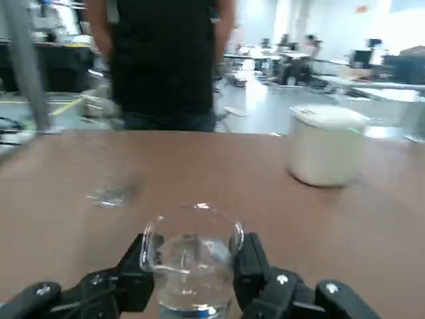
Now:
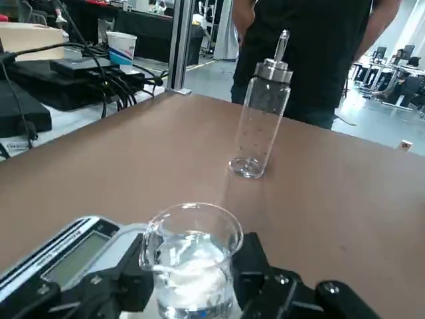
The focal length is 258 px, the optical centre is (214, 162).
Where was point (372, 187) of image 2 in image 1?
[230, 177]
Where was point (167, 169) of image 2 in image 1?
[20, 223]
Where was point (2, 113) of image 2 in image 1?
out of view
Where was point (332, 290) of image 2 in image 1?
on the gripper
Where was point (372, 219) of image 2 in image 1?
[223, 207]
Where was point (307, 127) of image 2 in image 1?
[183, 135]
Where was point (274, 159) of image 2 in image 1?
[143, 177]
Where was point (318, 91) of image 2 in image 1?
[190, 98]
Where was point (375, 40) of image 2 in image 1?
[226, 43]
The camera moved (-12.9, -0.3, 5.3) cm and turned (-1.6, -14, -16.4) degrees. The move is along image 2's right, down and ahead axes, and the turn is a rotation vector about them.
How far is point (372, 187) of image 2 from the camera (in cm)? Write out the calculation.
Match in image 1: (230, 177)
Lens distortion: small
Corrected for the turn = (230, 177) rotated by (1.6, 14, 16.4) degrees = (290, 184)
Disparity in x = 290 − 372 = -82 px
Pixels from centre = 290 − 214 = 76 px
Depth = (focal length × move right − pixels from centre × move ahead) ÷ disparity = (258 × (-12.9) − 76 × 5.3) ÷ (-82) = (-3328.2 − 402.8) ÷ (-82) = -3731 ÷ (-82) = 45.5 cm
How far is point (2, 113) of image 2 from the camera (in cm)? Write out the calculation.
Match in image 1: out of view, so can't triangulate
Depth ≈ 38.5 cm
